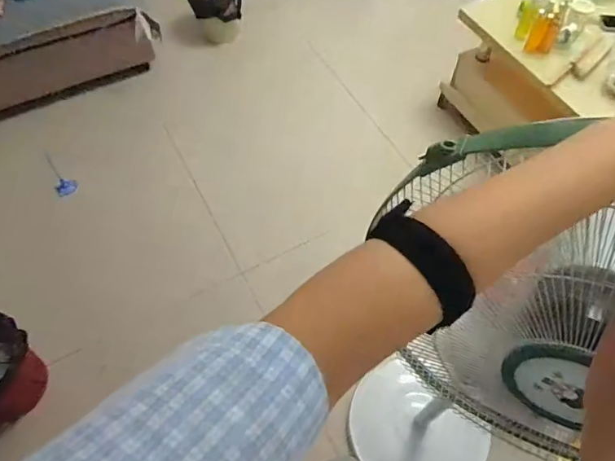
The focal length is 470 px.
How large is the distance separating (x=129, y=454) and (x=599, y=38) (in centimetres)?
200.9

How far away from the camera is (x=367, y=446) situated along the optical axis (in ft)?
4.61

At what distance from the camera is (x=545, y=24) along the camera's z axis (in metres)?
1.58

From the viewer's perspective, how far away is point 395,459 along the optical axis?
4.605ft

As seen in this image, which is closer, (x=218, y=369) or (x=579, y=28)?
(x=218, y=369)

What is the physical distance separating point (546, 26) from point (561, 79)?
7.81 inches

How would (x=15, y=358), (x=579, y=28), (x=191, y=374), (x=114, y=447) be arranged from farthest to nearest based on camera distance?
1. (x=579, y=28)
2. (x=15, y=358)
3. (x=191, y=374)
4. (x=114, y=447)

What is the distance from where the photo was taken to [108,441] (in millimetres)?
221

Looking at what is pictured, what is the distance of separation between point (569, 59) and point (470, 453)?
1.39m

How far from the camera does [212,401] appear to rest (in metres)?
0.24

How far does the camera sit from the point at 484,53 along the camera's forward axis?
6.480 ft

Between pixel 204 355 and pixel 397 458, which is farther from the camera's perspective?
pixel 397 458

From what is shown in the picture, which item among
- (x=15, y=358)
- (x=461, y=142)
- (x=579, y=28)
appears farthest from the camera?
(x=579, y=28)

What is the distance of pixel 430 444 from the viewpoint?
1401 millimetres

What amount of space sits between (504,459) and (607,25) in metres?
1.63

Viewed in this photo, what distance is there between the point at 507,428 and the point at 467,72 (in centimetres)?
182.6

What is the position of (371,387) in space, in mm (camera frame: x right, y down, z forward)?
(205, 498, 1459)

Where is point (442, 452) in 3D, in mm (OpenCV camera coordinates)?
(417, 680, 1393)

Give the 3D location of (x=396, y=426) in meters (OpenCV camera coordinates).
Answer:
(0.281, 0.614, 1.433)

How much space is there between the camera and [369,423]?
56.33 inches

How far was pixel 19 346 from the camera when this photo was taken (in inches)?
54.60

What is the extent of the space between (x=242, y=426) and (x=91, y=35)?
2.21 metres
